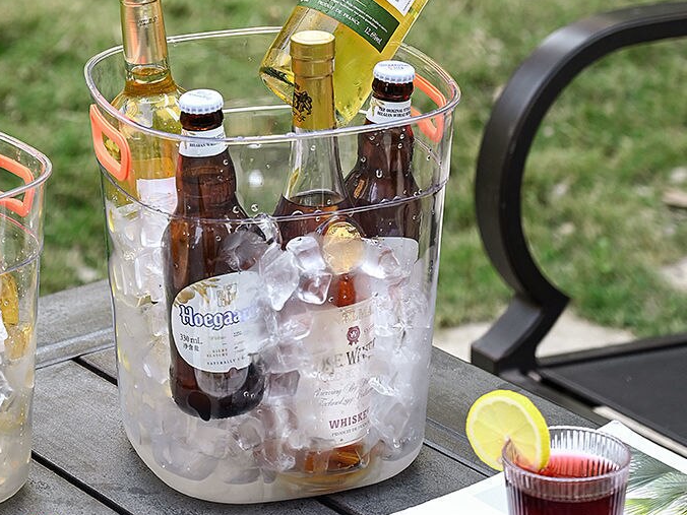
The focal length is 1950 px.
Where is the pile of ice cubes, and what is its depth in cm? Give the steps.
Position in the image: (274, 344)
Edges: (119, 360), (430, 344)
Span in pixels = √((430 - 119)² + (360 - 344)²) = 311 px
True span ≈ 20.3 cm
Depth = focal length × true span / span in pixels = 1950 × 20.3 / 311 = 127.3 cm
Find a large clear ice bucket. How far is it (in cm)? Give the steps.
Position in the image: (280, 292)
Edges: (240, 31), (301, 495)
Span in pixels = √((301 - 240)² + (495 - 31)²) = 468 px
True span ≈ 30.6 cm
Depth = focal length × true span / span in pixels = 1950 × 30.6 / 468 = 127.5 cm
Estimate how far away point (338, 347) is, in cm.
123.2
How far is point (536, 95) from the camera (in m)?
1.790
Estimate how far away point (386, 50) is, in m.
1.336
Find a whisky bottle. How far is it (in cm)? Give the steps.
Position in the image: (348, 286)
Edges: (311, 30), (341, 472)
Span in pixels = √((341 - 311)² + (472 - 30)²) = 443 px
True span ≈ 28.2 cm
Depth = focal length × true span / span in pixels = 1950 × 28.2 / 443 = 124.1 cm
